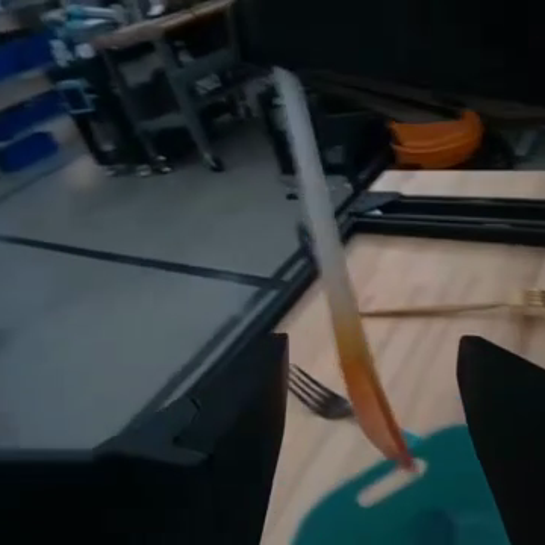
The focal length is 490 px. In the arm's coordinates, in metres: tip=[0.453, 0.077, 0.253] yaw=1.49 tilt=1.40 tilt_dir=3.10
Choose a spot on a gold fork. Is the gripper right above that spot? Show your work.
Gold fork: pixel (532, 300)
Where the gripper would land: below the image
Gap right in the image ≈ 0.137 m
Gap up in the image ≈ 0.319 m
Image right, in the arm's axes = (cos(yaw), sin(yaw)) = (cos(1.49), sin(1.49)) = (0.081, 0.997)
Image up, in the arm's axes = (-sin(yaw), cos(yaw)) = (-0.997, 0.081)
Move = gap right × image right + gap up × image up = 0.137 × (0.081, 0.997) + 0.319 × (-0.997, 0.081) = (-0.307, 0.162) m
Goal = tip + move = (0.453, 0.077) + (-0.307, 0.162) = (0.146, 0.239) m
Distance to move = √((-0.307)² + 0.162²) = 0.347 m
Lined up (within 0.02 m)? 0.347 ≥ 0.02, so no
